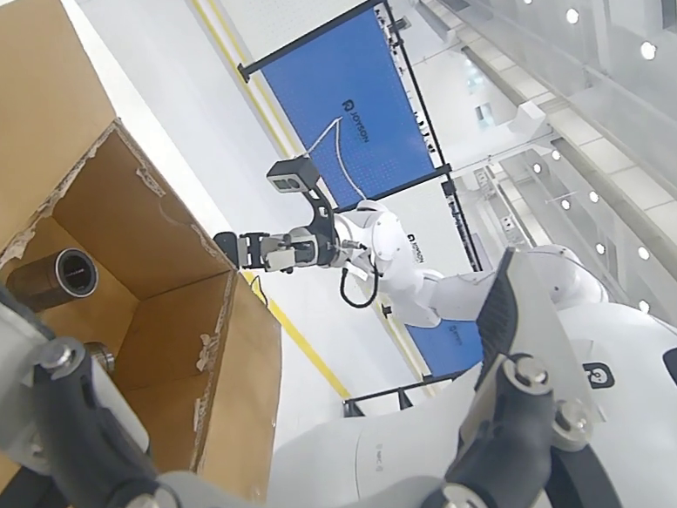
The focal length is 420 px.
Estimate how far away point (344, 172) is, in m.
3.482
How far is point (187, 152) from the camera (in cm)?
206.1
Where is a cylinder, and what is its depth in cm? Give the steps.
Location: (66, 276)
Opposite edges: (44, 257), (61, 304)
Size in pixels = √((61 − 44)² + (304 − 257)²) = 50 px
True size ≈ 4.9 cm
Depth = focal length × true size / size in pixels = 420 × 4.9 / 50 = 41.2 cm
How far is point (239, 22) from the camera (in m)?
2.869
